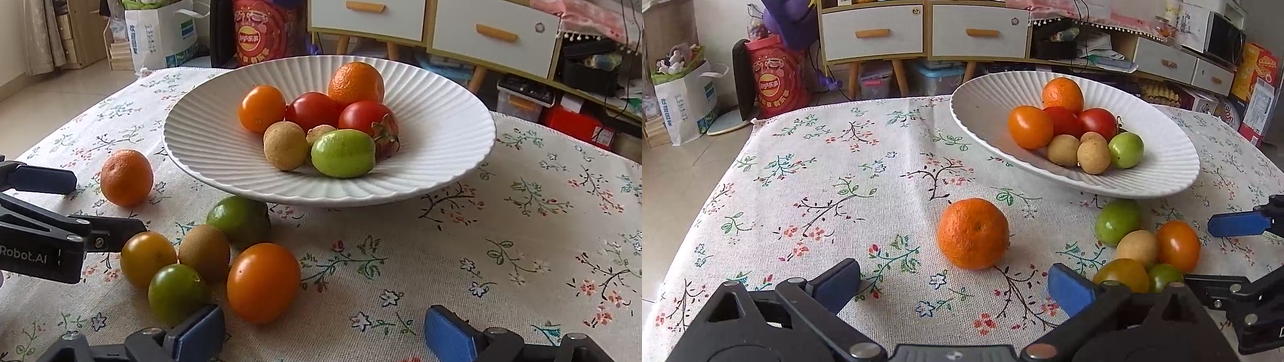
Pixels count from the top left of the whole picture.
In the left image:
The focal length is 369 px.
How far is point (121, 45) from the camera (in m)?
1.36
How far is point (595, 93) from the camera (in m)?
0.78
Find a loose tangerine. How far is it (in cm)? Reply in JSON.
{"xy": [126, 177], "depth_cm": 19.7}
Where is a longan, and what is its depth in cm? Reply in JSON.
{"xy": [203, 251], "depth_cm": 15.5}
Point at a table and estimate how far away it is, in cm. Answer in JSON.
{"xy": [574, 248], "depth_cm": 18.5}
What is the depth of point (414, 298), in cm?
16.0
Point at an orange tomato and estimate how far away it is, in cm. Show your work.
Pixel: (264, 281)
Edge pixels: (239, 317), (285, 248)
Apparent size = √((285 − 239)² + (317 − 248)²) = 83 px
Real size ≈ 3.4 cm
Distance from the camera = focal length × real size ÷ apparent size = 369 × 3.4 ÷ 83 = 15.1 cm
